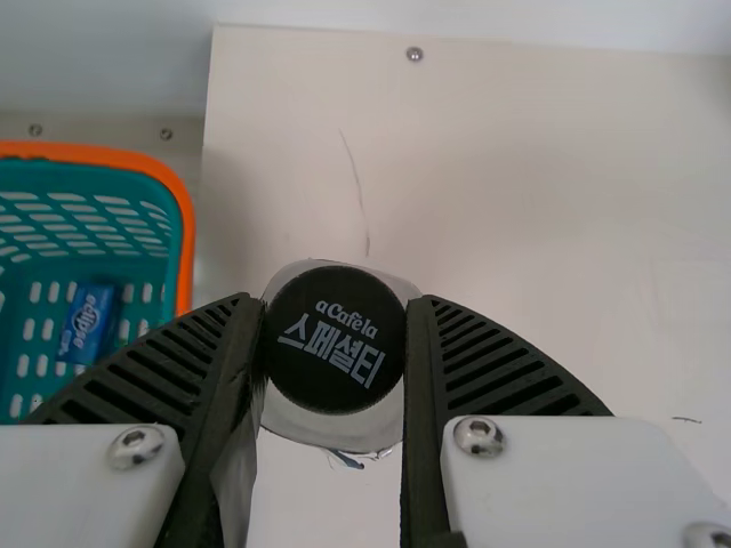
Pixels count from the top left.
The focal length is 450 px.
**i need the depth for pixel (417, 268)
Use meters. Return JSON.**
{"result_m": 0.338}

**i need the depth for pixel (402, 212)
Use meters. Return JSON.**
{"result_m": 0.347}

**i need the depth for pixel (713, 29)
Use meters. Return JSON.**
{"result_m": 0.382}

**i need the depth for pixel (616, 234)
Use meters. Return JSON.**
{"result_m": 0.360}

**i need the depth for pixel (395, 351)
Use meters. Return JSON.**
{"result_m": 0.112}

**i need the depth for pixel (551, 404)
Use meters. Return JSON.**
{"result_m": 0.081}

